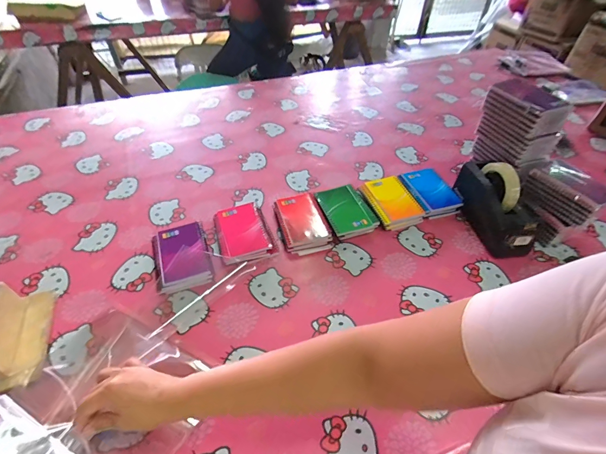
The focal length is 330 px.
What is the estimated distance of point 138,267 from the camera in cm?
61.8

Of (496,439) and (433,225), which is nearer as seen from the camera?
(496,439)

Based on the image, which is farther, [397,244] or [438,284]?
[397,244]

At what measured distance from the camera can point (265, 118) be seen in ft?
3.35

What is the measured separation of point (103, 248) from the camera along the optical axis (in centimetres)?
65.0

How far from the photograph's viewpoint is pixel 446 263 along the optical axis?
2.102ft

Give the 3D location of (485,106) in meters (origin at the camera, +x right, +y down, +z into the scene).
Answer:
(0.397, -0.262, 0.714)

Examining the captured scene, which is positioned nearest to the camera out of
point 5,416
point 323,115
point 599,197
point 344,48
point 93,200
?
point 5,416

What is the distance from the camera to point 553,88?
122.6 centimetres

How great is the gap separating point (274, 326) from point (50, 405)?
0.34 metres

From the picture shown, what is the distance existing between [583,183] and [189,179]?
32.48 inches

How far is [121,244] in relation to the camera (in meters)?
0.66

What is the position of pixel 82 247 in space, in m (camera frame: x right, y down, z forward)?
(-0.438, 0.040, 0.650)

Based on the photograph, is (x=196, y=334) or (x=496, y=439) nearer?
(x=496, y=439)

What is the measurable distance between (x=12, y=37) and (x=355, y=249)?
1986 mm

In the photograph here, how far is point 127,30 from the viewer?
1666 mm

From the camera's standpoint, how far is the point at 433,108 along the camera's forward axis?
1.09 meters

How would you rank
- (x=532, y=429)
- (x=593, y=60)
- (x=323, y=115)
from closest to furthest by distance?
(x=532, y=429), (x=323, y=115), (x=593, y=60)

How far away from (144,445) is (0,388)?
0.744ft

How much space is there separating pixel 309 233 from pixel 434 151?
476 millimetres

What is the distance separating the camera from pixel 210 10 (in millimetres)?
1706

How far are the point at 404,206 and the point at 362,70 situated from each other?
814 millimetres

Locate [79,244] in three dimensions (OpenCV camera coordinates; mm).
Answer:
(-447, 34, 654)
